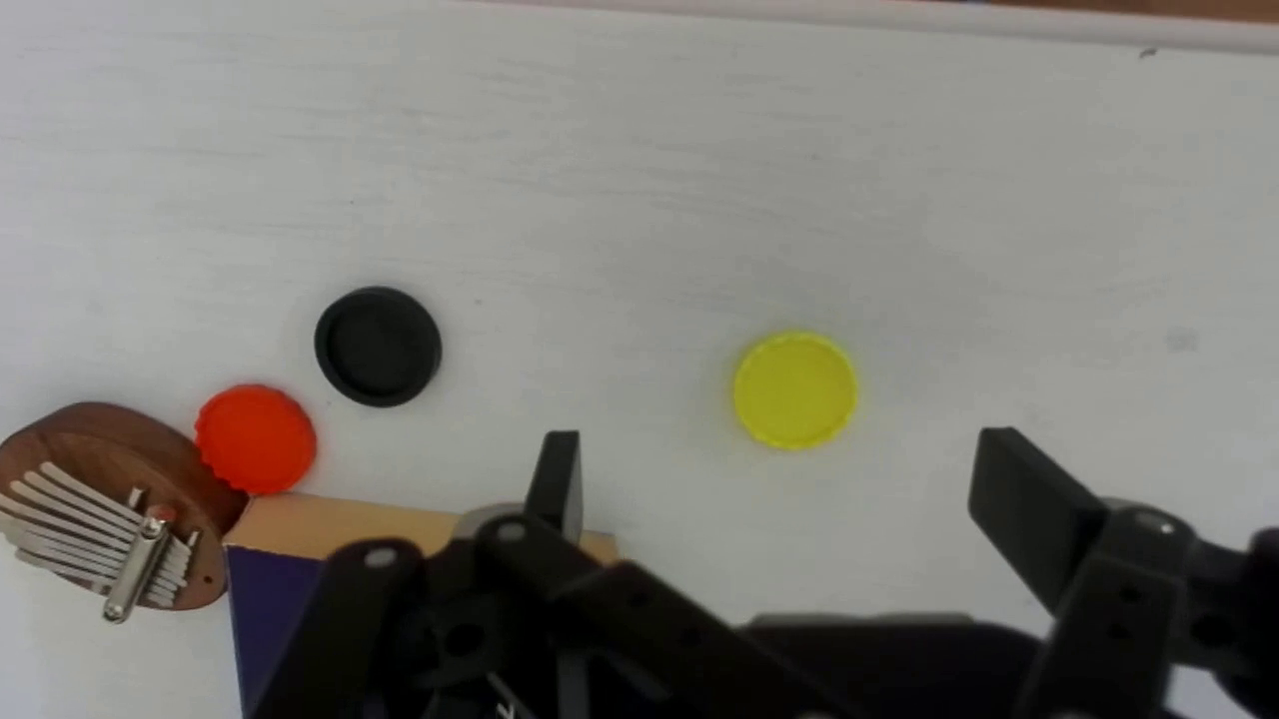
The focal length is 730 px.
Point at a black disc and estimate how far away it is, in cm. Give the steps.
Pixel: (380, 351)
Opposite edges: (334, 303), (421, 389)
Span in pixels = √((421 - 334)² + (389 - 303)²) = 122 px
Real span ≈ 3.1 cm
Distance = focal length · real span / span in pixels = 730 · 3.1 / 122 = 18.5 cm
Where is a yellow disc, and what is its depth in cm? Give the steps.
Pixel: (796, 377)
Opposite edges: (733, 391), (855, 391)
Span in pixels = 855 - 733 = 122 px
Real span ≈ 3.1 cm
Distance = focal length · real span / span in pixels = 730 · 3.1 / 122 = 18.5 cm
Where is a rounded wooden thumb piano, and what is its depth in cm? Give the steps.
Pixel: (117, 507)
Opposite edges: (68, 580), (173, 429)
Span in pixels = √((173 - 68)² + (580 - 429)²) = 184 px
Real span ≈ 5.0 cm
Distance = focal length · real span / span in pixels = 730 · 5.0 / 184 = 19.8 cm
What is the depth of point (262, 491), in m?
0.210
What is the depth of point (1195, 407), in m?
0.189
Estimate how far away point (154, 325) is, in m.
0.201
